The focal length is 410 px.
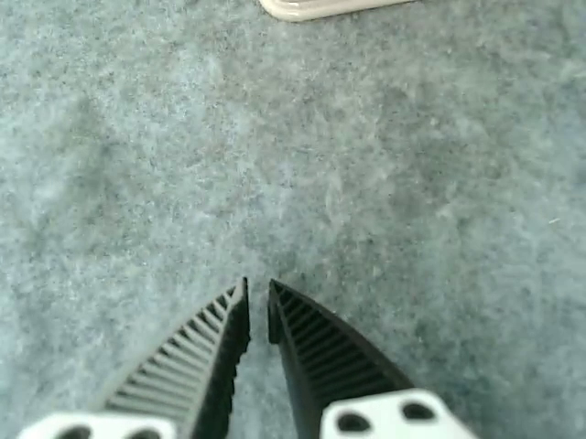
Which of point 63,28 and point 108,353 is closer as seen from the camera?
point 108,353

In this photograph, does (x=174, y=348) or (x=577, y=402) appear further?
(x=577, y=402)

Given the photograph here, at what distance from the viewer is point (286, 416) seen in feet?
0.459

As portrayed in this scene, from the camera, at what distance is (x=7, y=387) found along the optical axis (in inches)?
6.05

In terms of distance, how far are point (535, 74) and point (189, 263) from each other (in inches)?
6.10

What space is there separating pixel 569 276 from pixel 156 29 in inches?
7.73

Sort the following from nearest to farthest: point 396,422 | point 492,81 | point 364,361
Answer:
point 396,422 < point 364,361 < point 492,81

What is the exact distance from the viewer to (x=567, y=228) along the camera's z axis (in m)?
0.147

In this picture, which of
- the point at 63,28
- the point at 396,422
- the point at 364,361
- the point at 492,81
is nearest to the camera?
the point at 396,422

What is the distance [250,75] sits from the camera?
17.8 centimetres

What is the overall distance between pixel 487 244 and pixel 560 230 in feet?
0.085

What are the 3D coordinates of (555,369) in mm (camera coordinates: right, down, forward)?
(87, 49, 136)

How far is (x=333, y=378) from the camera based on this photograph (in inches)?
3.43

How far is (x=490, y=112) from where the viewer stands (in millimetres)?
162

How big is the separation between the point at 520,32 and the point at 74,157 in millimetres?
193

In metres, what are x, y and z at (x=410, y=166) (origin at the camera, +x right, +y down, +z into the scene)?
(0.046, -0.021, 0.159)

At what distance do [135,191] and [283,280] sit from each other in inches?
2.82

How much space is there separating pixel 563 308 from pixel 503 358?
1.06 inches

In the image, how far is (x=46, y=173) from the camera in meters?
0.176

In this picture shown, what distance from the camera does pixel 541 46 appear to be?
0.167 m

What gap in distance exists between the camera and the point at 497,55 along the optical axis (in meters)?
0.168

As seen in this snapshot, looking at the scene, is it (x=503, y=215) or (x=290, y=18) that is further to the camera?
(x=290, y=18)

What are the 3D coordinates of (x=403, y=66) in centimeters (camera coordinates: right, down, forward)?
(4.6, -6.4, 17.2)
